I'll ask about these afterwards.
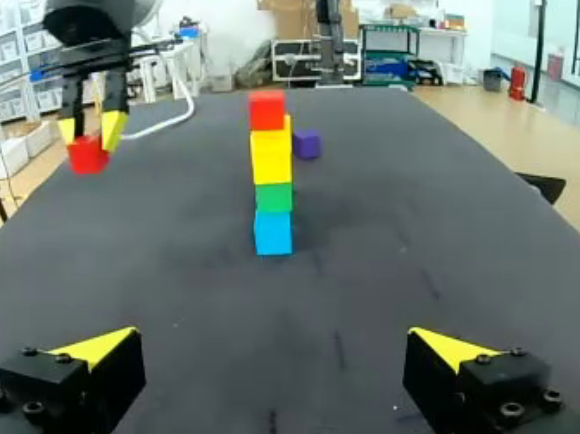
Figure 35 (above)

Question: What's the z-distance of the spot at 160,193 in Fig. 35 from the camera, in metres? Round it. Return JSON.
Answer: {"result_m": 0.4}

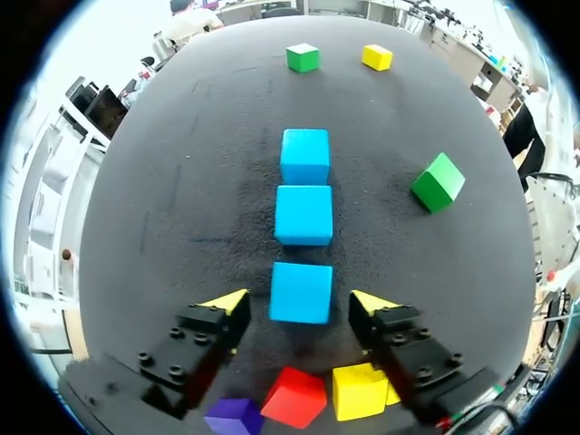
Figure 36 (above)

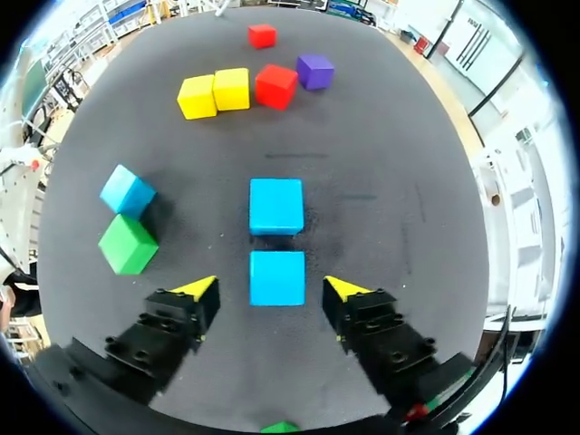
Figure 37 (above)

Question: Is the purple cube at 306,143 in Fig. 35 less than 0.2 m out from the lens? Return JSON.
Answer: {"result": false}

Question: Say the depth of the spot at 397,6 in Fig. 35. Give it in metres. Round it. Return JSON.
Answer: {"result_m": 4.0}

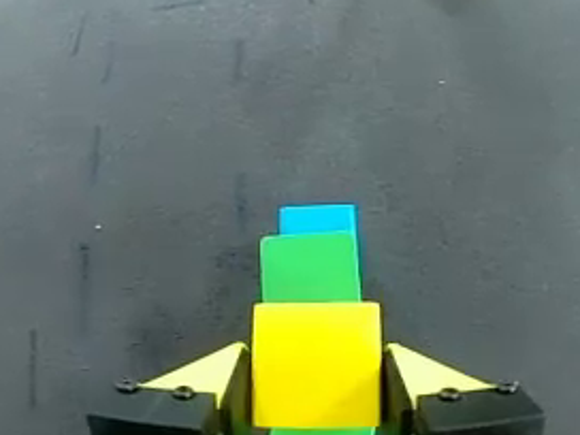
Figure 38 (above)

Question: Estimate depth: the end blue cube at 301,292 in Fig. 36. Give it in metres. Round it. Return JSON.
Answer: {"result_m": 0.1}

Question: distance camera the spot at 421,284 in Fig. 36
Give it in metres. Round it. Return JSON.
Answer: {"result_m": 0.1}

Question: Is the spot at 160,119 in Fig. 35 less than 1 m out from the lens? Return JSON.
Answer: {"result": true}

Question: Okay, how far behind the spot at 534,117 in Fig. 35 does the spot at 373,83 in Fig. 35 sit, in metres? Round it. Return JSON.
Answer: {"result_m": 0.8}

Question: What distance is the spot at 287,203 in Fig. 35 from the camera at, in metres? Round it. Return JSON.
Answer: {"result_m": 0.3}

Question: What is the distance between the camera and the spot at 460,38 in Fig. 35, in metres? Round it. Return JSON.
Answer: {"result_m": 4.2}

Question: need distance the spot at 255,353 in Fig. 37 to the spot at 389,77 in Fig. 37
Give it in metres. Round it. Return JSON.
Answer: {"result_m": 0.4}

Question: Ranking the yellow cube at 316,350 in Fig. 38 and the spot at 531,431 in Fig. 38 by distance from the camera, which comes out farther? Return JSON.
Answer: {"result": "yellow cube at 316,350 in Fig. 38"}

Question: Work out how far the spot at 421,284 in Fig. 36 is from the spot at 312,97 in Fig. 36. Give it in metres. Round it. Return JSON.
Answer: {"result_m": 0.2}

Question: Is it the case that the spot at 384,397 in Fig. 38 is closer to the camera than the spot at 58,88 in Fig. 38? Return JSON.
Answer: {"result": true}

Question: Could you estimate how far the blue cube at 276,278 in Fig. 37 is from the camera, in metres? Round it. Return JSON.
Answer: {"result_m": 0.1}

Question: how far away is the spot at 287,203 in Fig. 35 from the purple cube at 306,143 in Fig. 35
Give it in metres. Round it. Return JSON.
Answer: {"result_m": 0.2}

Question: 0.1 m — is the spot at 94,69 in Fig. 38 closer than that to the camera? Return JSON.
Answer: {"result": false}

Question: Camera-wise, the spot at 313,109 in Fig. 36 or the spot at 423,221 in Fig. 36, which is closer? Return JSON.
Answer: {"result": "spot at 423,221 in Fig. 36"}

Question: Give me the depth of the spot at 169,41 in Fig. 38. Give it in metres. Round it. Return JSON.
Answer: {"result_m": 0.3}

